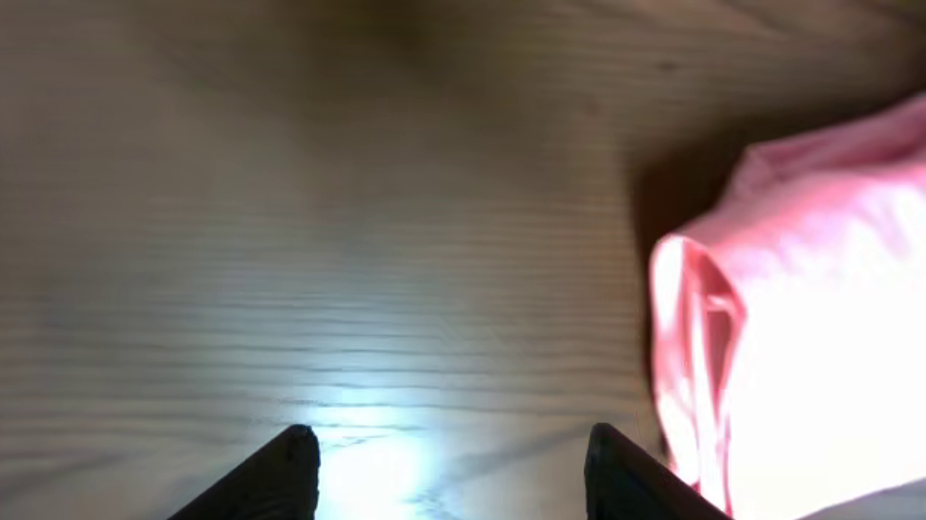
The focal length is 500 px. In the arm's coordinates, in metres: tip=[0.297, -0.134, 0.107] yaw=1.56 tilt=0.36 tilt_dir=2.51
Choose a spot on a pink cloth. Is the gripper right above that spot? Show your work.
Pink cloth: pixel (789, 275)
Going straight down, the gripper lands at: (379, 310)
Error right in the image ~ 0.138 m
Error up in the image ~ 0.022 m
Image right, in the arm's axes = (cos(yaw), sin(yaw)) = (cos(1.56), sin(1.56)) = (0.011, 1.000)
Image up, in the arm's axes = (-sin(yaw), cos(yaw)) = (-1.000, 0.011)
Move = error right * image right + error up * image up = 0.138 * (0.011, 1.000) + 0.022 * (-1.000, 0.011) = (-0.020, 0.138) m
New position = tip + move = (0.297, -0.134) + (-0.020, 0.138) = (0.277, 0.004) m
Length of the move = sqrt((-0.020)**2 + 0.138**2) = 0.139 m
Lined up (within 0.02 m)? 0.139 >= 0.02, so no
